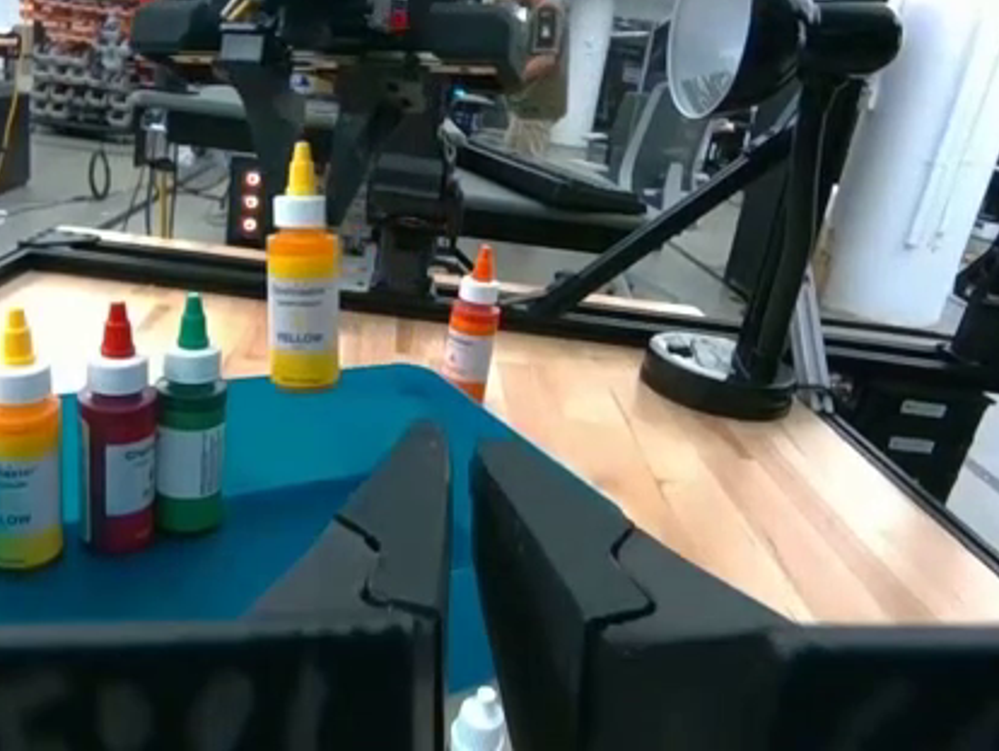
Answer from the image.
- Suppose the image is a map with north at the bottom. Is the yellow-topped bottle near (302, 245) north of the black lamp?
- yes
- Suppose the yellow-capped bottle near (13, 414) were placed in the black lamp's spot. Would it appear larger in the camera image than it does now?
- no
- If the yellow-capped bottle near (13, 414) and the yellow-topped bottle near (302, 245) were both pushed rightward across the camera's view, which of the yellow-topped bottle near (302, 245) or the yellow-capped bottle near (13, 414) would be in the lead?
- the yellow-topped bottle
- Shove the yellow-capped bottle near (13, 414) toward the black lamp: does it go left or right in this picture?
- right
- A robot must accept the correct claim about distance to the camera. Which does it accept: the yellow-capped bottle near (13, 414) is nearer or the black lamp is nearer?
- the yellow-capped bottle is nearer
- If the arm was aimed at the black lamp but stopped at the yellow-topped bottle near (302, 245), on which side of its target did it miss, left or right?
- left
